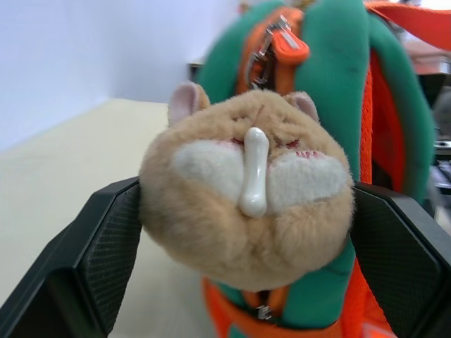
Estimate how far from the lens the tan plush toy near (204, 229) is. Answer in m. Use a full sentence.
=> The tan plush toy near (204, 229) sits 0.075 m from the camera.
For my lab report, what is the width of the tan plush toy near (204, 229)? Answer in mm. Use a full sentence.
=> The tan plush toy near (204, 229) has a width of 66 mm.
